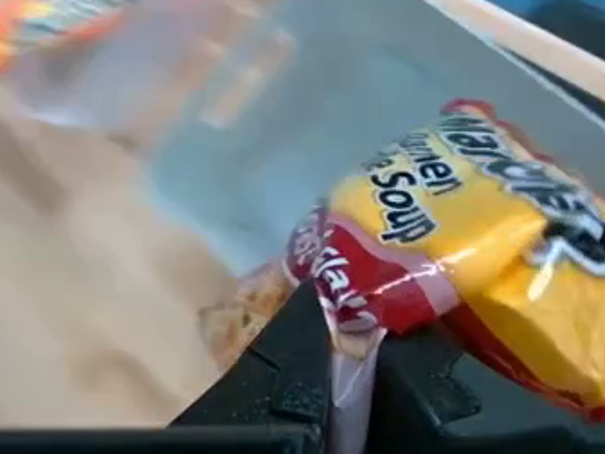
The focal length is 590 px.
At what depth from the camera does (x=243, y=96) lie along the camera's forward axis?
0.869 ft

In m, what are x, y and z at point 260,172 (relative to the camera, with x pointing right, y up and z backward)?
(-0.022, 0.029, -0.310)

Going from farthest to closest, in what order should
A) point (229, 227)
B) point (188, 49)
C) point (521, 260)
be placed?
point (188, 49) > point (229, 227) > point (521, 260)

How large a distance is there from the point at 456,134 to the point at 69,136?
1.057 feet

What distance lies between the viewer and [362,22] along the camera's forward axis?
27.0cm

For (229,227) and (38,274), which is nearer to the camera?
(229,227)

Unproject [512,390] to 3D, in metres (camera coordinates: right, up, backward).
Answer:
(0.023, -0.018, -0.067)

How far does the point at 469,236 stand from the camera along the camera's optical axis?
0.086 metres

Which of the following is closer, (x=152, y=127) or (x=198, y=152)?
(x=198, y=152)

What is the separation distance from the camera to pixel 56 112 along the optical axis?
12.24 inches

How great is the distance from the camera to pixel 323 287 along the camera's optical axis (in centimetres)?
8.8

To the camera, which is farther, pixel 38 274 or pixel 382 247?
pixel 38 274

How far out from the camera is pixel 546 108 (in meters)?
0.215

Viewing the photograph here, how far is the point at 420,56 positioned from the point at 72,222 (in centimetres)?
23.0

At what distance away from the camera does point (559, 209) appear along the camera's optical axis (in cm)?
9.0

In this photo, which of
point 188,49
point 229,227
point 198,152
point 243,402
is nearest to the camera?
point 243,402

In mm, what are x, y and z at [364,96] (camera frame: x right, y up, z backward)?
(32, 67, -300)

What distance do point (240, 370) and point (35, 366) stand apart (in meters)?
0.334

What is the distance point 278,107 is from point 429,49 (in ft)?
0.249

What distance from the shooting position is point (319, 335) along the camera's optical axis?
81 mm

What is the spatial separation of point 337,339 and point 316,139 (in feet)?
0.762

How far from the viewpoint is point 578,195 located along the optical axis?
9.4 cm

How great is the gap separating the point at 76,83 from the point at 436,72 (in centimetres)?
18.5
